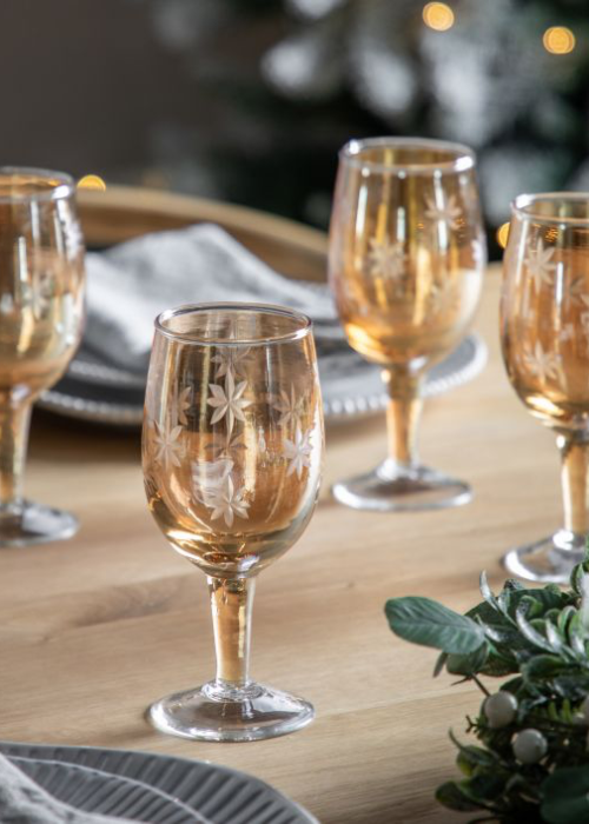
Query: Edge to edge, how wide is the amber wine glass located at (231, 487)?
Result: Around 6.1 centimeters across.
Query: What's the span of the glass rim located at (235, 309) along its longest direction?
Result: I'd guess 5.9 centimeters.
Query: farther from camera: the clear glass foot located at (230, 713) or the gray ceramic plate located at (336, 377)?
Result: The gray ceramic plate is the more distant one.
Query: larger object among the gray ceramic plate located at (336, 377) and the amber wine glass located at (231, 487)?
Result: In real life, the gray ceramic plate.
Query: What's the camera's distance to the gray linen napkin located at (185, 283)?
Result: It's 119.0 centimeters away.
